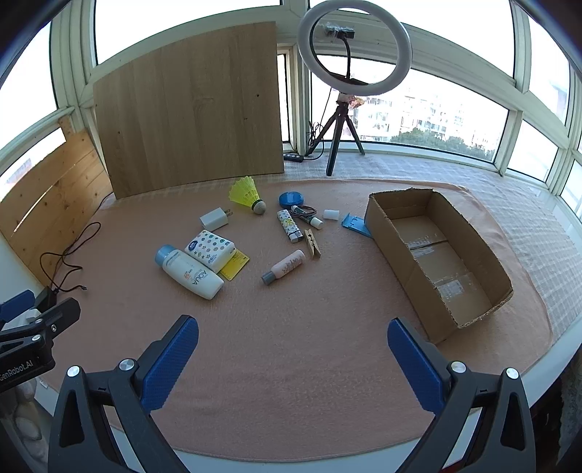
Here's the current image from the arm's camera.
> camera to the surface at (x=189, y=376) distance pls
Answer in a sentence.
The depth is 233 millimetres.
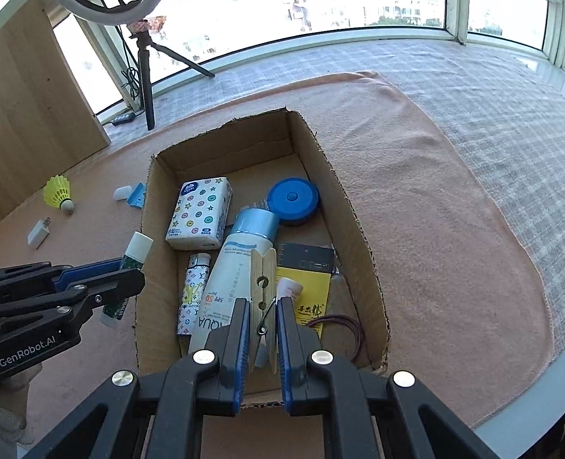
> camera to the surface at (x=154, y=176) distance pls
Answer in a sentence.
The depth is 258 millimetres.
